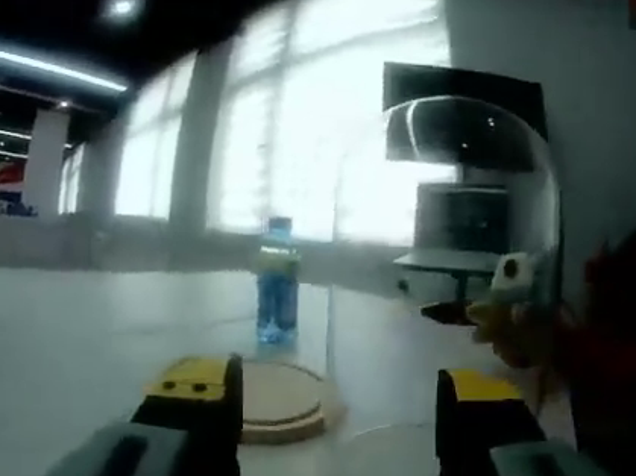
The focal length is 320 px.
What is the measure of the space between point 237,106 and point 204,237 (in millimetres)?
1060

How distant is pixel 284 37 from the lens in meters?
2.05

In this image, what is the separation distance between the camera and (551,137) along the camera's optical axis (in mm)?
998

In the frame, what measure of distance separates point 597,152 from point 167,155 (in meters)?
3.46

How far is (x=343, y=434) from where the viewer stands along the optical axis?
26.9 cm

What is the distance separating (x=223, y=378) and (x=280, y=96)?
218.2cm

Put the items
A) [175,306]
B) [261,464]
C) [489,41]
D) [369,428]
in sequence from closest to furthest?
1. [261,464]
2. [369,428]
3. [175,306]
4. [489,41]

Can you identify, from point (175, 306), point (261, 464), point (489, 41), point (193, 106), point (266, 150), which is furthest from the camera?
point (193, 106)

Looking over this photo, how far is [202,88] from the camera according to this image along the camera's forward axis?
8.887 feet

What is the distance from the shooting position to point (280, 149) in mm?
1986

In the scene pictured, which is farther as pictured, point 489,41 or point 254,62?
point 254,62

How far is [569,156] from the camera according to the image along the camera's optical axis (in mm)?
948

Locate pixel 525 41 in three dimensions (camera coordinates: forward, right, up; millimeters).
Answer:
(1040, 936, 906)

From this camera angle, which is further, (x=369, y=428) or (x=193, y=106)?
(x=193, y=106)

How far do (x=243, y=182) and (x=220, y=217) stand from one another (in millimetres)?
345

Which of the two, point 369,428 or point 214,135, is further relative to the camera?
point 214,135

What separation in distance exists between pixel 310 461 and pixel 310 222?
63.09 inches

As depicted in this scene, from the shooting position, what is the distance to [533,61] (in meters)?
1.03

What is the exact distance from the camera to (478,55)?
1.20m

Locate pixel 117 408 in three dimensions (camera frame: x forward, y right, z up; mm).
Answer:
(252, -213, -177)

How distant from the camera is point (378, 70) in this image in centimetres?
155.6

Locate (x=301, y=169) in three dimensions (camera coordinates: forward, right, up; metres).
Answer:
(1.862, -0.101, 0.405)

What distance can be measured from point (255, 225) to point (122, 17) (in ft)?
8.53
